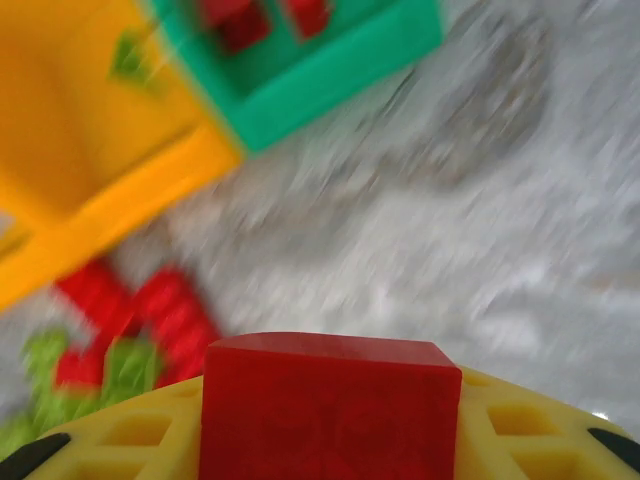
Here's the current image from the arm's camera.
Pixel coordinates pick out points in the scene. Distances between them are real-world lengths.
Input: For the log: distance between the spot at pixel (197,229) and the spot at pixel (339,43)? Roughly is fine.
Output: 14 centimetres
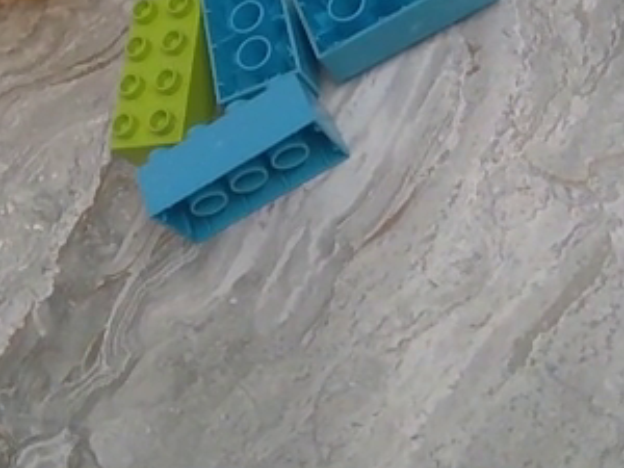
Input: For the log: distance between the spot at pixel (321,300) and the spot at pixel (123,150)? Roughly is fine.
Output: 9 centimetres
